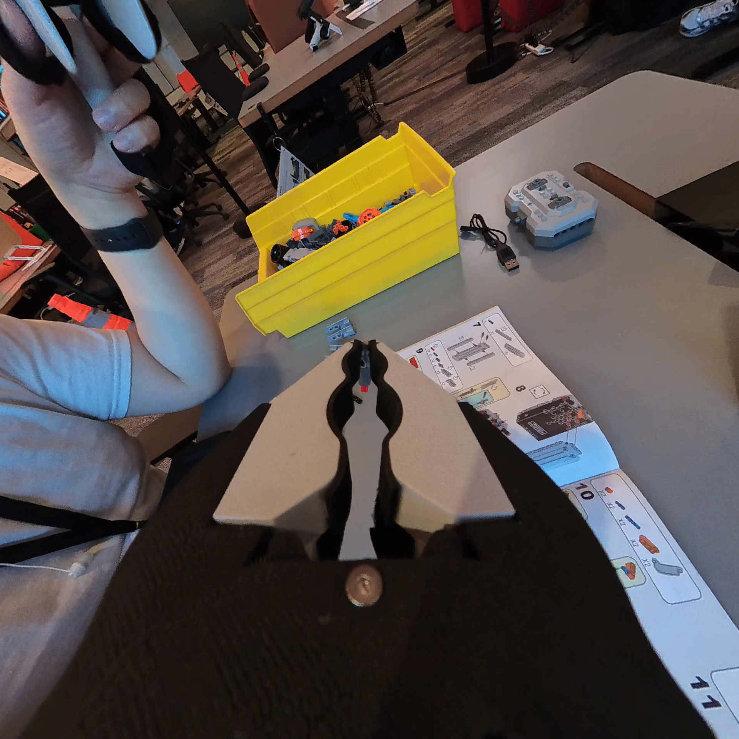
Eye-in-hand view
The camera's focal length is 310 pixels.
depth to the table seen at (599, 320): 0.28 meters
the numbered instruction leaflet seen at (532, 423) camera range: 0.24 meters
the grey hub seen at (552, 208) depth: 0.32 meters
